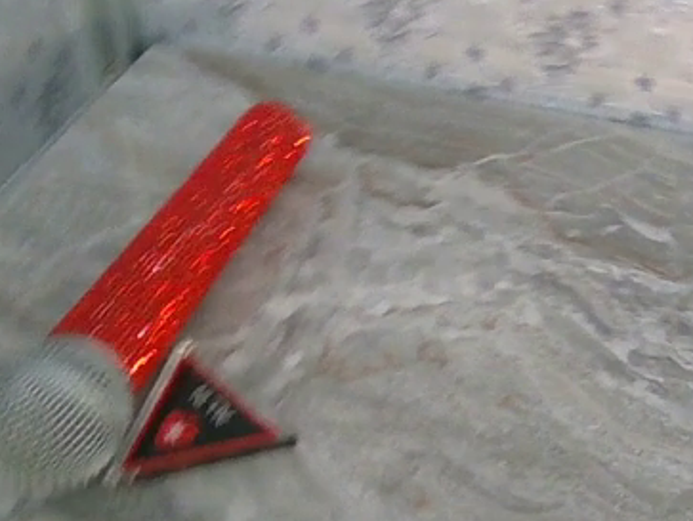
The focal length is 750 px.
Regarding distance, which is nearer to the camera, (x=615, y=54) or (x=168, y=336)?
(x=168, y=336)

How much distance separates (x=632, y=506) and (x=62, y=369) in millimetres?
215

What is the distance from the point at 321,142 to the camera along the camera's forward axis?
457 mm

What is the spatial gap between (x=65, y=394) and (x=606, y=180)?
0.32 metres

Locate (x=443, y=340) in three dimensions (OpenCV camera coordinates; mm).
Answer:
(45, 37, 339)

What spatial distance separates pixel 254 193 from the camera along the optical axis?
372 millimetres

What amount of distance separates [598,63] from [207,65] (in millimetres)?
261

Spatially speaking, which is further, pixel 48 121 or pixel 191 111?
pixel 48 121

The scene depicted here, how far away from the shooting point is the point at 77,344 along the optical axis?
10.89 inches

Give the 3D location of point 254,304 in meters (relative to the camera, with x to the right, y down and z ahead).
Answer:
(-0.042, 0.021, 0.355)

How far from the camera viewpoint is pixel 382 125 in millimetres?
473

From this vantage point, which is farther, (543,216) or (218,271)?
(543,216)

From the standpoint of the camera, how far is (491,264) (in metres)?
0.38

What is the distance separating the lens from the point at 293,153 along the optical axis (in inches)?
15.88

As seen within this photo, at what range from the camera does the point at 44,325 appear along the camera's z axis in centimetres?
34.4

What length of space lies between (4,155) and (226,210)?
0.707 ft

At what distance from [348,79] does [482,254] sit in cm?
19.0

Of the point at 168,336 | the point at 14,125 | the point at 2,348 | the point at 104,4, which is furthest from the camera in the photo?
the point at 104,4

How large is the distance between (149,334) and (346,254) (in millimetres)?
117

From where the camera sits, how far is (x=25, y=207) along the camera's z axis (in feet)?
1.33

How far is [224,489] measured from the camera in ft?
0.92

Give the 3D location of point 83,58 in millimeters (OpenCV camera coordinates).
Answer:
(-183, -141, 557)

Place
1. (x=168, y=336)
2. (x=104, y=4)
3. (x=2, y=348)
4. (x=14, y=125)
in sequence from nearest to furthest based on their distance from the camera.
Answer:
(x=168, y=336) → (x=2, y=348) → (x=14, y=125) → (x=104, y=4)
